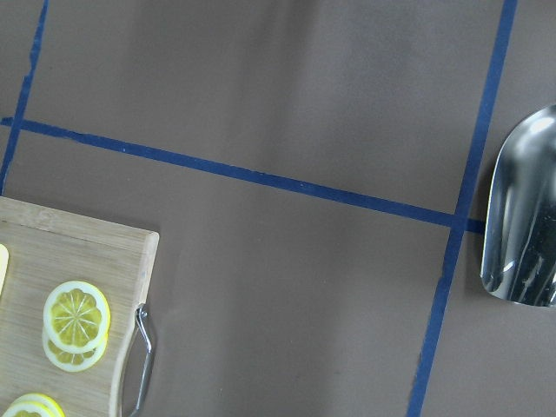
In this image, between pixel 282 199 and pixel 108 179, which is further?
pixel 108 179

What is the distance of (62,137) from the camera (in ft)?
1.203

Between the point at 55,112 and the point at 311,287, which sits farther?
the point at 55,112

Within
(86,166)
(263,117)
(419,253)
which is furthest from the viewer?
(86,166)

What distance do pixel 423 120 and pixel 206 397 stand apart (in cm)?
28.8

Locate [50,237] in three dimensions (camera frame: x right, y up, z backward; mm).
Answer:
(-197, -26, -346)

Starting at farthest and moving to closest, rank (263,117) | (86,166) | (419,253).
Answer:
(86,166)
(263,117)
(419,253)

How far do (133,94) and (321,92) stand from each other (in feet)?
0.549

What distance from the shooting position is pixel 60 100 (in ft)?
1.211

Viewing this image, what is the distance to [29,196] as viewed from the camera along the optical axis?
36.9cm

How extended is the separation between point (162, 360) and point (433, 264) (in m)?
0.239

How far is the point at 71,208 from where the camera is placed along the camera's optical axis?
362 mm

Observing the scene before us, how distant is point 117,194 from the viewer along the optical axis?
1.167 ft

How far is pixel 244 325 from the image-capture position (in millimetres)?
334

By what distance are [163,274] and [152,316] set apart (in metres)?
0.037

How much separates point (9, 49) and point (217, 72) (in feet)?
0.684

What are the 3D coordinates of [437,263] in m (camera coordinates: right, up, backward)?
(0.123, -0.044, -0.312)

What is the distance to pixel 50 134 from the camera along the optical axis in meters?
0.369

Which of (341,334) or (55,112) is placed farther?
(55,112)

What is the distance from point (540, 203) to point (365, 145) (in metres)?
0.130

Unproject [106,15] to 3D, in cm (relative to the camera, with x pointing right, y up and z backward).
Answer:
(-15.8, 17.5, -36.6)

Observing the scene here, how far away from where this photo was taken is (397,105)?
0.322 m

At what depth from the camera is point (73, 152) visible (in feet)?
1.196
